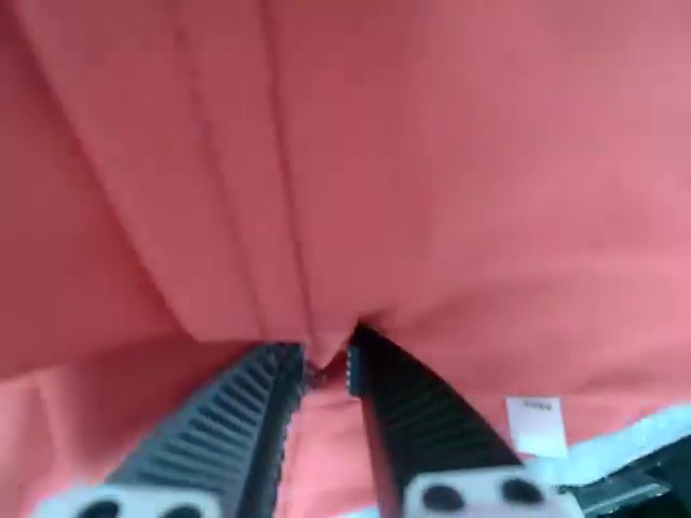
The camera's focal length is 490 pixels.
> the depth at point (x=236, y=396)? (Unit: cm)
Approx. 10.1 cm.
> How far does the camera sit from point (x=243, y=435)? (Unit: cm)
Approx. 9.2 cm.
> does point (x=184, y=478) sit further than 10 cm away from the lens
No.
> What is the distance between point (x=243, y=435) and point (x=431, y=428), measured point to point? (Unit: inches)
Approx. 1.4 in.
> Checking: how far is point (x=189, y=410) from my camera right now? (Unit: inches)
Approx. 3.8 in.
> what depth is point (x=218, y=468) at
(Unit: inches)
Approx. 3.3 in.
